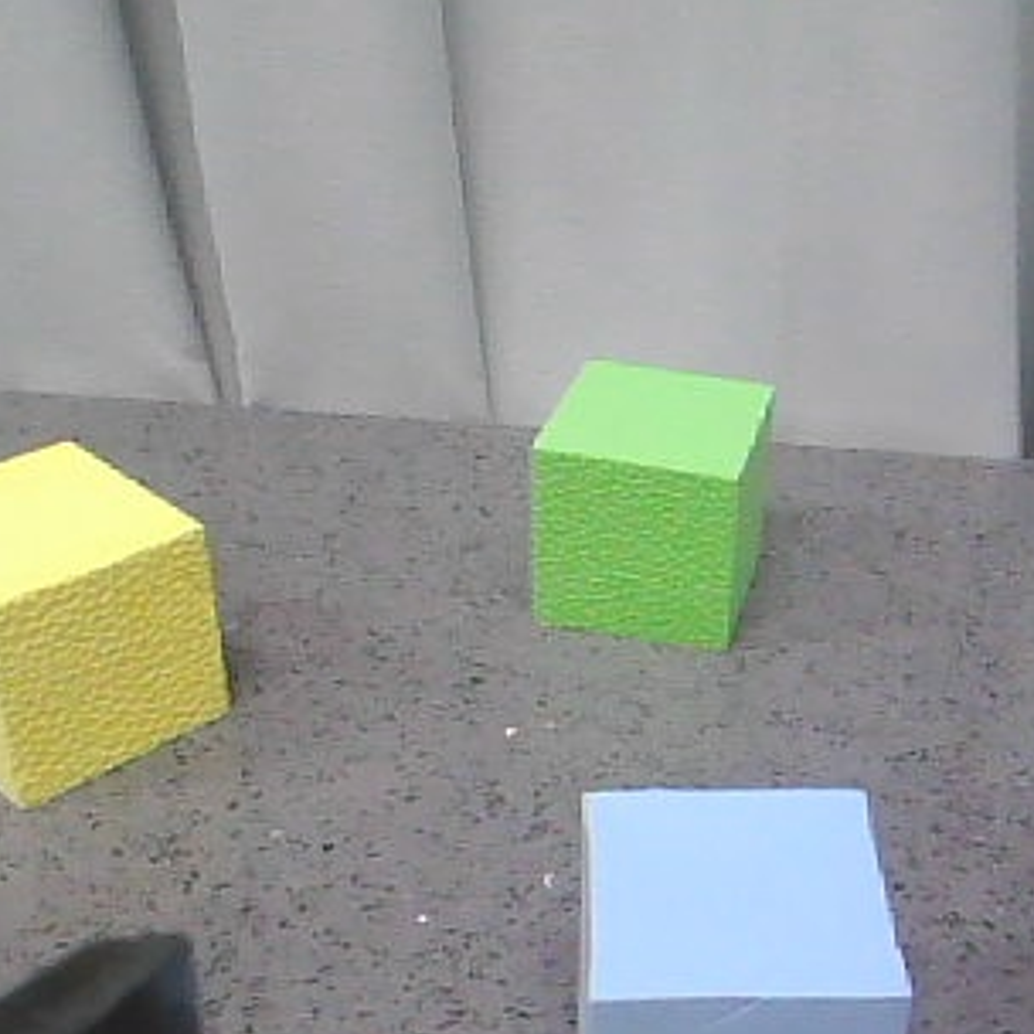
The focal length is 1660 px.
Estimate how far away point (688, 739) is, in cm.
46.3
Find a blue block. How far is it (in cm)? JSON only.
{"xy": [743, 977], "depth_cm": 30.6}
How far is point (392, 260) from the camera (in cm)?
56.9
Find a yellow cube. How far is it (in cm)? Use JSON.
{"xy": [42, 590], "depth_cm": 39.6}
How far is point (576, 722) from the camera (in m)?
0.465
